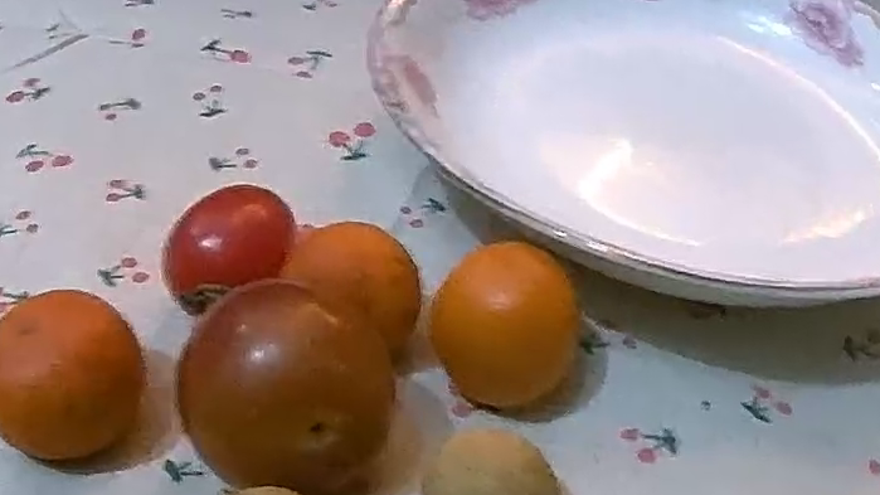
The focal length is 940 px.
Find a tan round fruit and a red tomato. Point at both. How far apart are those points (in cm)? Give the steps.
Tan round fruit: pixel (487, 489), depth ≈ 16.1 cm
Red tomato: pixel (236, 239), depth ≈ 20.3 cm
Offset across the image ≈ 6.8 cm
Depth offset = 20.3 - 16.1 = 4.2 cm
Straight-line distance = sqrt(offset across the image^2 + depth offset^2) = sqrt(6.8^2 + 4.2^2) = 8.0 cm
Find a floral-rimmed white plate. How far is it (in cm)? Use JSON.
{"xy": [704, 120], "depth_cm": 25.6}
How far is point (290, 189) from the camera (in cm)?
24.9
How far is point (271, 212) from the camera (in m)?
0.208
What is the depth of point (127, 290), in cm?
22.4
